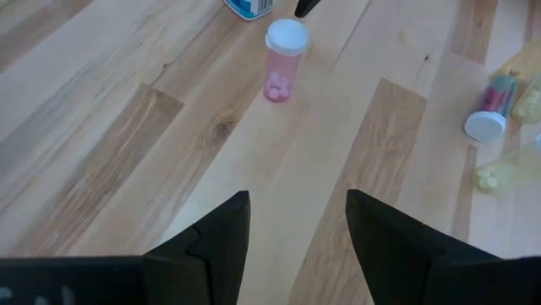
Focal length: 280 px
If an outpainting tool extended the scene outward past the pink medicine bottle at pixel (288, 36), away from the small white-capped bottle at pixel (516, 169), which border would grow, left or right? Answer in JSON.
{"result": "left"}
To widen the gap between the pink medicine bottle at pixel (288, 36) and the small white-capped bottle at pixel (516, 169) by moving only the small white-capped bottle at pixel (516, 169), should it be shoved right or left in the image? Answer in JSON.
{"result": "right"}
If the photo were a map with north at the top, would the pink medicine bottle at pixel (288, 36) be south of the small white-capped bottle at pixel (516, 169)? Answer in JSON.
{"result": "no"}
